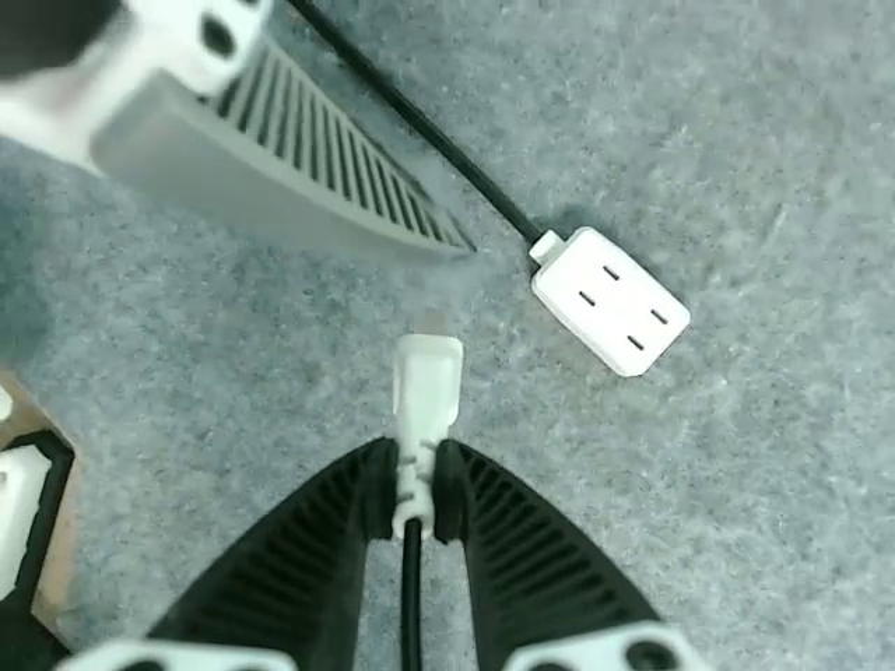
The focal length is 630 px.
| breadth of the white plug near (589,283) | 3 centimetres |
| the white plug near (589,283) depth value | 21 centimetres |
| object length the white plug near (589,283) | 6 centimetres |
